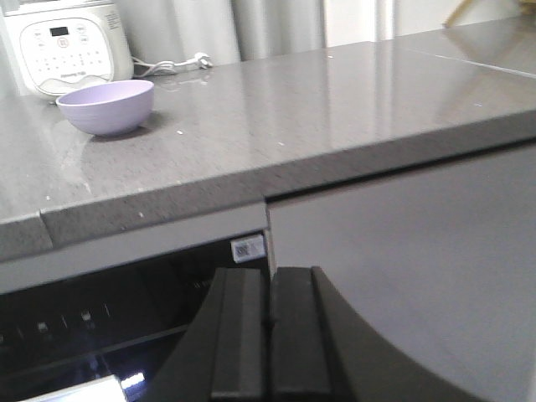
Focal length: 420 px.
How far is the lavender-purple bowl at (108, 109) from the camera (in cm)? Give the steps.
Physical size: about 11.6 cm
Edges: (66, 118), (152, 100)
Size in pixels = sqrt((152 - 66)^2 + (118 - 100)^2) = 88 px
Distance from the camera = focal length * physical size / size in pixels = 420 * 11.6 / 88 = 55.4 cm
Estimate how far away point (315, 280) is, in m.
0.107
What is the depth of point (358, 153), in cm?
47.6
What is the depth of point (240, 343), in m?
0.083
